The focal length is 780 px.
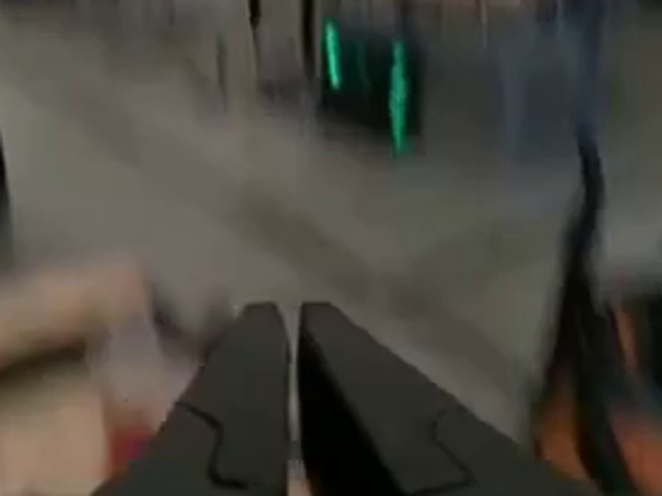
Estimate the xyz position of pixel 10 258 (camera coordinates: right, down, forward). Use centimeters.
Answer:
(-98.9, 3.5, 229.9)

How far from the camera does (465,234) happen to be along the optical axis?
2621 mm

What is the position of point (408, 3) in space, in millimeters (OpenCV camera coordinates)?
(310, -1038, 3382)

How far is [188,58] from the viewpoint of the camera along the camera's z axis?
12.439 ft

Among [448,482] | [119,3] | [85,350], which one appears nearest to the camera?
[448,482]

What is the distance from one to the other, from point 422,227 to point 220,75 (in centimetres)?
159.9

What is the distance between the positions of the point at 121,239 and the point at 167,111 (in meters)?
1.085

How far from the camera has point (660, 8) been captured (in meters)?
3.355

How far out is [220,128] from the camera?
323.7 cm

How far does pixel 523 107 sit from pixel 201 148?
1.337 m

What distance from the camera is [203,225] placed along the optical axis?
2546 millimetres

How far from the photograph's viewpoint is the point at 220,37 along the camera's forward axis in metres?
3.715

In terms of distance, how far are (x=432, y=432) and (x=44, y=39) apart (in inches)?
178.31

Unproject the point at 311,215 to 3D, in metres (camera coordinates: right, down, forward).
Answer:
(-0.077, -0.110, 2.660)

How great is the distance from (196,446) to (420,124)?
3448 mm

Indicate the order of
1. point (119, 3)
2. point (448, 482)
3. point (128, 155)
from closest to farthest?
1. point (448, 482)
2. point (128, 155)
3. point (119, 3)

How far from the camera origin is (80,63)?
151.08 inches

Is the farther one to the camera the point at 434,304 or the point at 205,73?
the point at 205,73

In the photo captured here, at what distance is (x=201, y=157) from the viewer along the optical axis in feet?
9.758

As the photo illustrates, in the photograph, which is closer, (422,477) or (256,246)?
(422,477)

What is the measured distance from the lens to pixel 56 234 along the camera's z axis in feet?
8.006

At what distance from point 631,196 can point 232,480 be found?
2.955 metres

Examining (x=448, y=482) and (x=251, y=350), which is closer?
(x=448, y=482)
